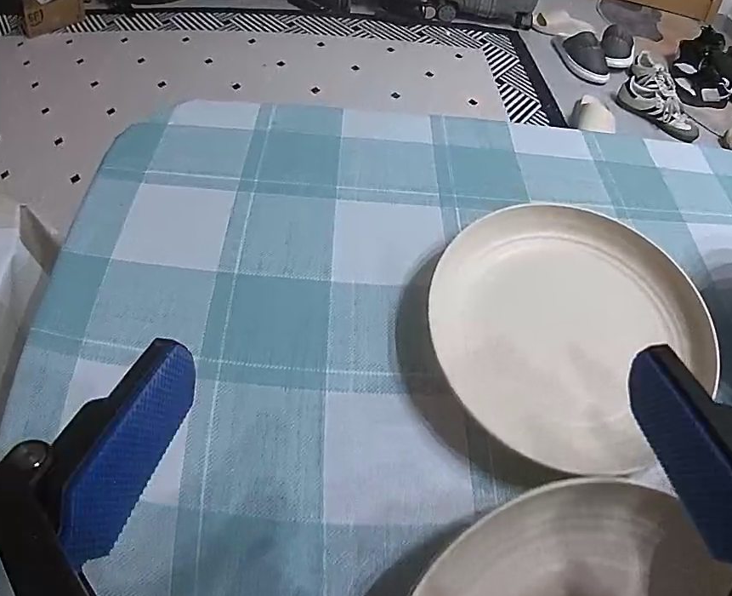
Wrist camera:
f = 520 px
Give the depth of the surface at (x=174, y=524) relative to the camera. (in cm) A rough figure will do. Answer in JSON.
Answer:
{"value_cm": 27}
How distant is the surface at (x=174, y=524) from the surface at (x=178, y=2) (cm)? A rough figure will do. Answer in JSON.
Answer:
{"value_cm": 202}
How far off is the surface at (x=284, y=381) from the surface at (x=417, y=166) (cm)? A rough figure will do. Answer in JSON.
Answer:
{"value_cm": 24}
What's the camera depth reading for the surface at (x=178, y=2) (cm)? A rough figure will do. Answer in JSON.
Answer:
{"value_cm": 171}
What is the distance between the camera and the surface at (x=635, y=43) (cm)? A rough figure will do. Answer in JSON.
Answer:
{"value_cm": 190}
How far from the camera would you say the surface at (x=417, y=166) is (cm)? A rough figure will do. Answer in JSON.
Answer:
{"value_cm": 46}
